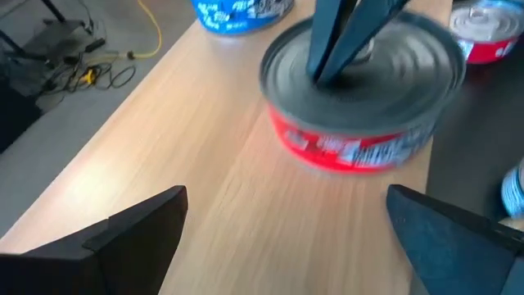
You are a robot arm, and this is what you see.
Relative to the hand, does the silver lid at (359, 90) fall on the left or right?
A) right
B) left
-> A
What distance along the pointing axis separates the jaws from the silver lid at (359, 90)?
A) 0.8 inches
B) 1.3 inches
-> A
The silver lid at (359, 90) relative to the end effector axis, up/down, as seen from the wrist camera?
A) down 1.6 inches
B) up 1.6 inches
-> B
